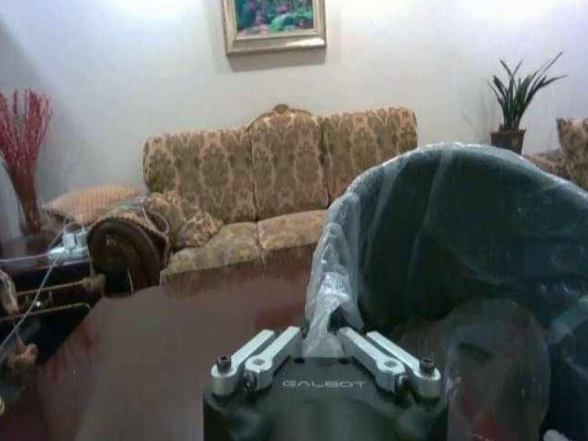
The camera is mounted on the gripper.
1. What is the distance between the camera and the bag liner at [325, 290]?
20.3 centimetres
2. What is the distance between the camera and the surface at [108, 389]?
72.4 centimetres
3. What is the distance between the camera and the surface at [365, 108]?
261.2 centimetres
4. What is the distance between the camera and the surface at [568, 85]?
289.0 centimetres
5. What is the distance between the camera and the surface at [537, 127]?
290.5 centimetres
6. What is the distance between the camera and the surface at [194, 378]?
72.7 centimetres
